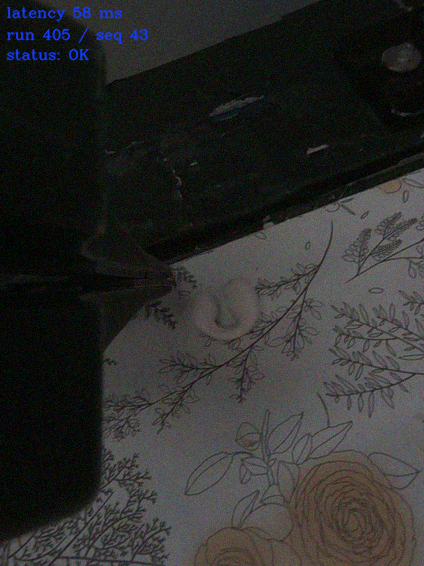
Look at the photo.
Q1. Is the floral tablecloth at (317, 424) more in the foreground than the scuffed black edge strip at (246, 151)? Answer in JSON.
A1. {"value": true}

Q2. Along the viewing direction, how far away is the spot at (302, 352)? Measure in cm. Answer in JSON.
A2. {"value_cm": 13.6}

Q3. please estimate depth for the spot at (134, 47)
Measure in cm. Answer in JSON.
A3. {"value_cm": 22.3}

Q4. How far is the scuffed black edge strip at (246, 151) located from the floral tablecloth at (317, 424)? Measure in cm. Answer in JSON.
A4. {"value_cm": 13.5}

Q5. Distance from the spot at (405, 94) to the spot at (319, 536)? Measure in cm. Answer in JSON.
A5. {"value_cm": 20.0}

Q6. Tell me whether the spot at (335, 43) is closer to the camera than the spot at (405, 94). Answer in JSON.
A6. {"value": false}

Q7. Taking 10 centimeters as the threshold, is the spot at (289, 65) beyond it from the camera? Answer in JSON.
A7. {"value": true}

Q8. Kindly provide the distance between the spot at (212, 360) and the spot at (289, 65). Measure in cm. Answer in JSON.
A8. {"value_cm": 17.4}

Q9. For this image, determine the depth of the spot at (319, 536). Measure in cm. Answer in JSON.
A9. {"value_cm": 11.2}

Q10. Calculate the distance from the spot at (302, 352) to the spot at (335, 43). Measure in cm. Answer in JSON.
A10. {"value_cm": 18.4}

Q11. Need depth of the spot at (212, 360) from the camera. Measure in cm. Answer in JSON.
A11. {"value_cm": 13.8}

